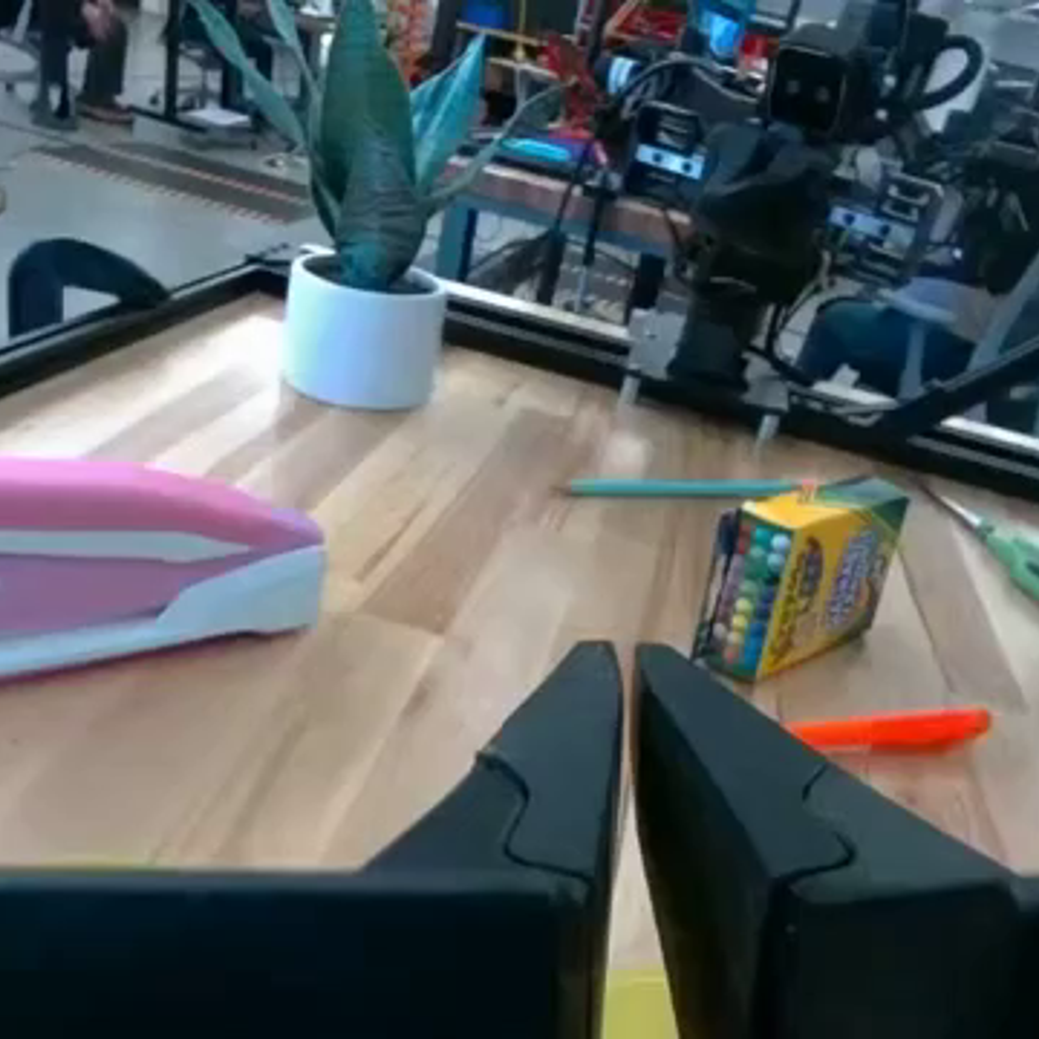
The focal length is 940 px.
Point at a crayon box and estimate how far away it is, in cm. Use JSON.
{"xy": [809, 538], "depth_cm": 39.4}
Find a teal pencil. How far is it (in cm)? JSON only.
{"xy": [590, 489], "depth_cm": 56.3}
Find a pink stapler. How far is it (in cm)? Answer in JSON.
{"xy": [18, 564], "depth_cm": 30.0}
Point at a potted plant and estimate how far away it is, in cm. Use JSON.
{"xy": [379, 139], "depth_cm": 50.8}
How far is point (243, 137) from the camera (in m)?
5.927
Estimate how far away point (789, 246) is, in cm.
67.4
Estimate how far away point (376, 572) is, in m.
0.433
